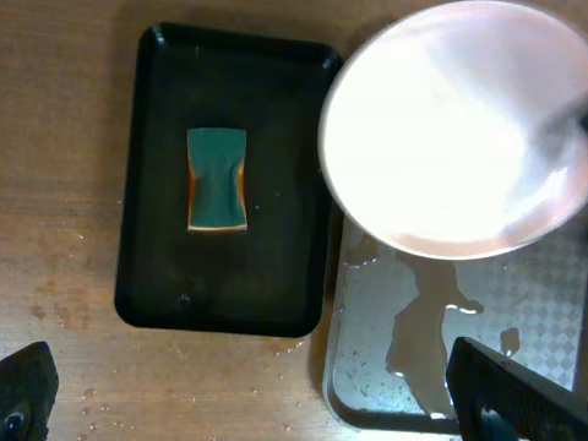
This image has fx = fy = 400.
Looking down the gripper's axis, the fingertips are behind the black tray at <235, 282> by 26.0 cm.
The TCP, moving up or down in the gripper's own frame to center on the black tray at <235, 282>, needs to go 15.8 cm down.
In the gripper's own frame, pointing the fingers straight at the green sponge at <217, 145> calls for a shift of 3.6 cm left and 2.7 cm down.
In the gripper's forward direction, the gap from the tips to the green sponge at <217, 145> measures 29.0 cm.
